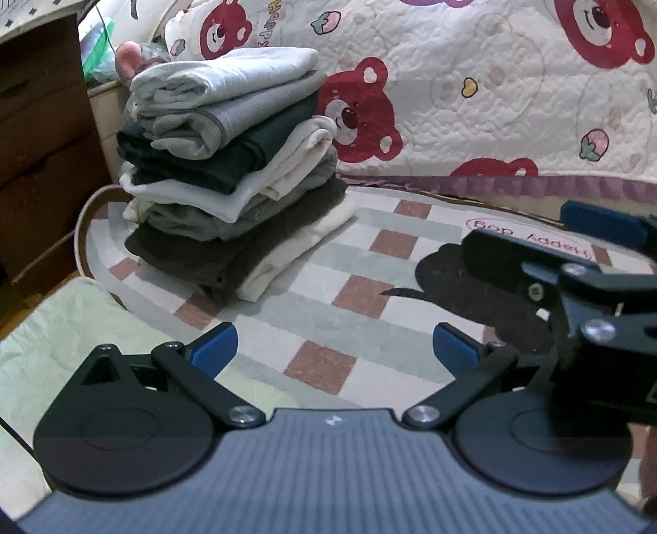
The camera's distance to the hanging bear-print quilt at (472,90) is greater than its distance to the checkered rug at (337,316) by 8 centimetres.
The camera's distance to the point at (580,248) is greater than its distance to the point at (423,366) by 14 centimetres.
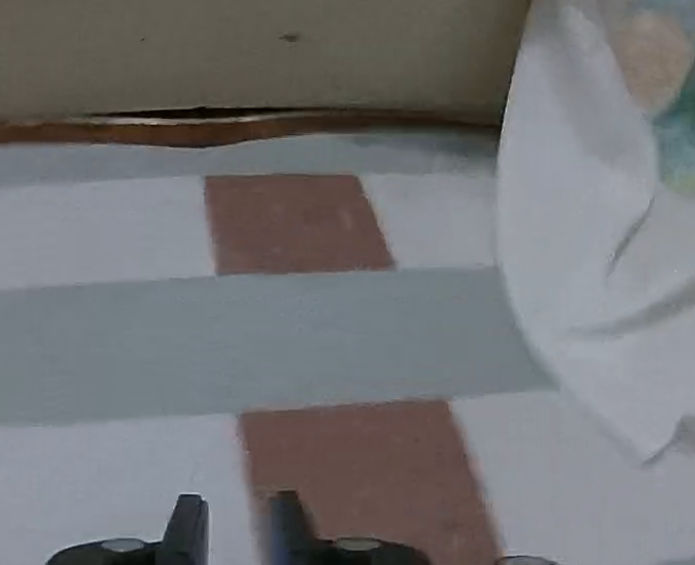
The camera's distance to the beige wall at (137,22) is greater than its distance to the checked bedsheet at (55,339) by 8 centimetres.
